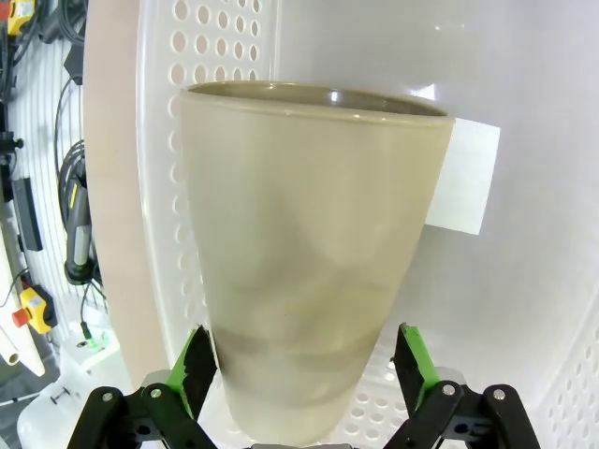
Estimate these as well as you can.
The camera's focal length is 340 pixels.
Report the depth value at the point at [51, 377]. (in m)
0.69 metres
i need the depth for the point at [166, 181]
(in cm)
11 centimetres
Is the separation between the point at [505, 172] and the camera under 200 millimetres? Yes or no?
yes
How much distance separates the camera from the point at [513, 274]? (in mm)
146 millimetres
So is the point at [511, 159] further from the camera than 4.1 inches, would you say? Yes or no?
yes
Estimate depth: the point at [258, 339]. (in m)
0.10 metres
